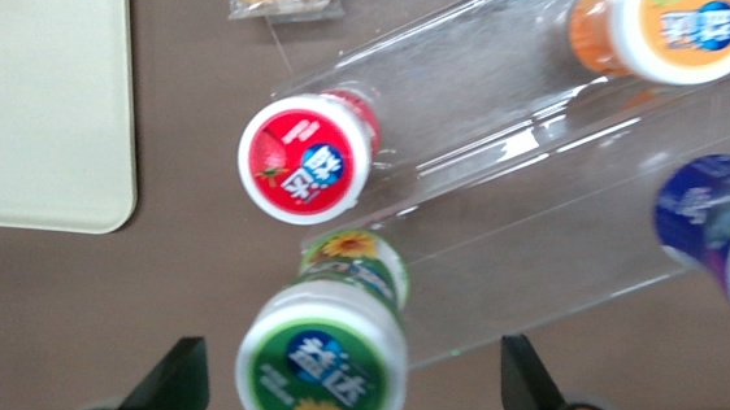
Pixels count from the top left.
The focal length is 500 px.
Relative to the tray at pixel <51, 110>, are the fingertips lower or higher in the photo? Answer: Lower
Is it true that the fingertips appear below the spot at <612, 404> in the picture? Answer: No
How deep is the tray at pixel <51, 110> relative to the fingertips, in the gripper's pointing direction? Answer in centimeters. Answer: About 24.3 centimeters
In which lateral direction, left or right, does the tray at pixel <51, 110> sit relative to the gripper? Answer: Left
